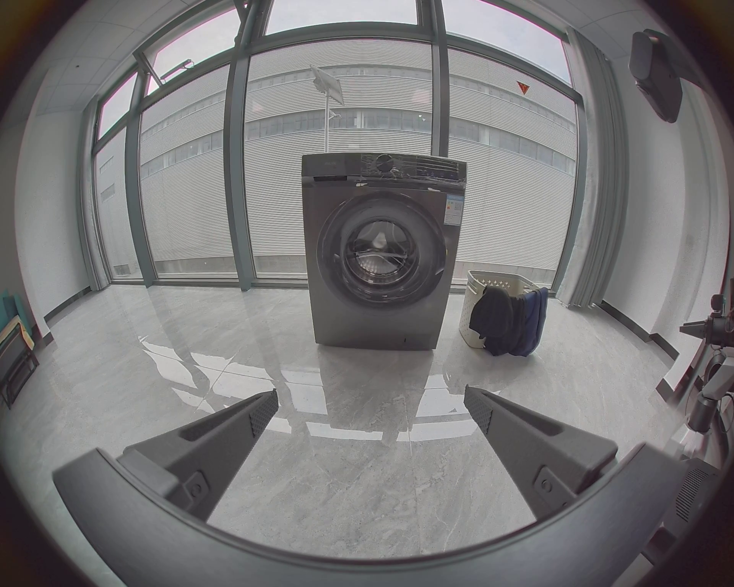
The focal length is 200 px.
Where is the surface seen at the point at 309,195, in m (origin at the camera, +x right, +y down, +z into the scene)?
(-0.200, -0.347, 0.649)

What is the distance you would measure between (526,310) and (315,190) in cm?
102.9

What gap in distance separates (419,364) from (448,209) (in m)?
0.653

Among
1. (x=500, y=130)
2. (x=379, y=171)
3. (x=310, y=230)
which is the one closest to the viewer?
(x=379, y=171)

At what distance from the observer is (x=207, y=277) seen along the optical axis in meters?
1.603

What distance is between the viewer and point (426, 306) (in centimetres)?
81.2

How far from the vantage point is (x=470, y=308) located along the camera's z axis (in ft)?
3.068

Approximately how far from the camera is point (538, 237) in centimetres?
139.7

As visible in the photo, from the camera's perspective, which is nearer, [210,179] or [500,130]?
[500,130]

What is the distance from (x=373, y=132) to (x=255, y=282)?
1.470 metres

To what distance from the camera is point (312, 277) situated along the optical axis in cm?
78.6

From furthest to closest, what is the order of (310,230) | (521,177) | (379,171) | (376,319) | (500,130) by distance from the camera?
(521,177)
(500,130)
(376,319)
(310,230)
(379,171)

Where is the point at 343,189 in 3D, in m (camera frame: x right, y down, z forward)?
(-0.079, -0.355, 0.634)

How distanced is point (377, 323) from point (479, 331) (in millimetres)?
464

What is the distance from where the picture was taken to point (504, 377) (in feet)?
2.446

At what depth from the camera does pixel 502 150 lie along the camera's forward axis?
3.672ft

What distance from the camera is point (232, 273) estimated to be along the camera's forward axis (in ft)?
5.180

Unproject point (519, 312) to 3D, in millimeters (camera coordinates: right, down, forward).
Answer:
(696, 86, 767)

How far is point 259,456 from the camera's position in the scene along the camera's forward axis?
45.2 cm

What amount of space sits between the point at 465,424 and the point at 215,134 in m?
2.372

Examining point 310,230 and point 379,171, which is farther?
point 310,230

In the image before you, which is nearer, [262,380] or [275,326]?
[262,380]

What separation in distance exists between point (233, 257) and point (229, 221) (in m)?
0.359
